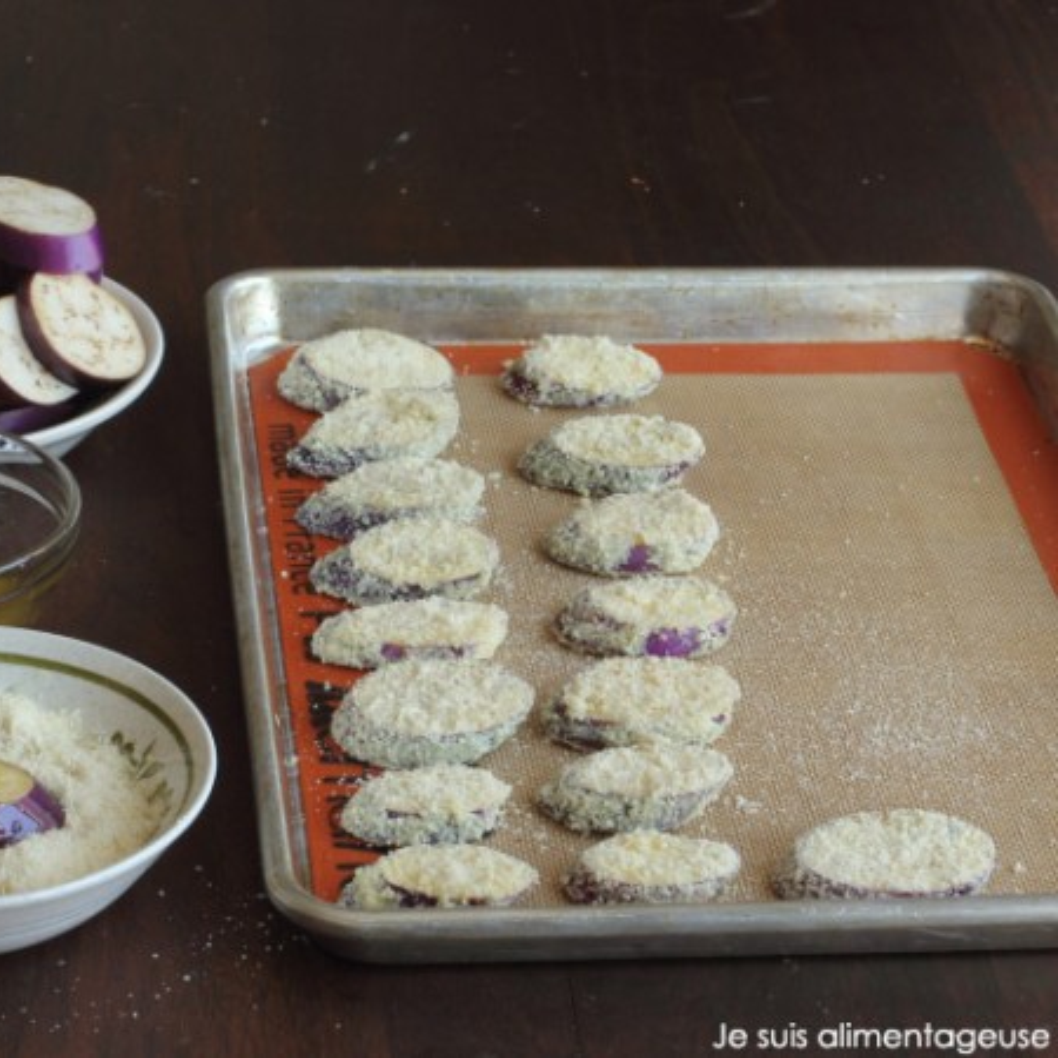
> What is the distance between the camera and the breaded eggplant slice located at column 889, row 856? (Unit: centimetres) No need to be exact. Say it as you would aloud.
one hundred fifteen centimetres
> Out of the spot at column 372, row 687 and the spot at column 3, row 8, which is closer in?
the spot at column 372, row 687
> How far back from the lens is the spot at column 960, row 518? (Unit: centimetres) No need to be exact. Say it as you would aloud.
one hundred thirty-seven centimetres
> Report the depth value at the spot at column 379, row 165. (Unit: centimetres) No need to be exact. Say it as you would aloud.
one hundred sixty-five centimetres
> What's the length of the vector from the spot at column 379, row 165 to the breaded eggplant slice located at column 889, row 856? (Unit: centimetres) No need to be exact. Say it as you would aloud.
sixty centimetres
